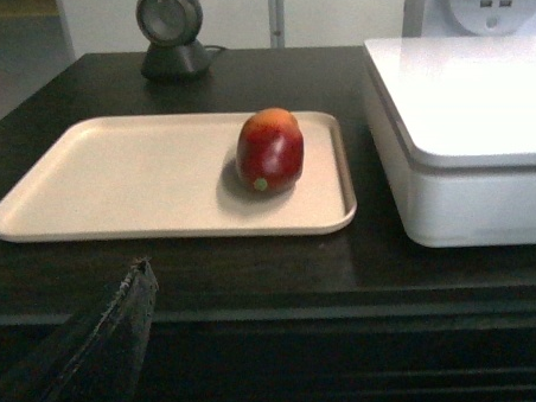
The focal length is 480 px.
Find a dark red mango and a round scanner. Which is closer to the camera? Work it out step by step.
Dark red mango: pixel (270, 153), depth ≈ 40.0 cm
Round scanner: pixel (172, 30), depth ≈ 67.8 cm
Comparison: 40.0 < 67.8
Closer: dark red mango
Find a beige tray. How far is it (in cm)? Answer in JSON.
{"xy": [116, 174], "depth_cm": 46.4}
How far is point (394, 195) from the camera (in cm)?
38.5
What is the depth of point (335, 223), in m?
0.376
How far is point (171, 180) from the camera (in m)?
0.451
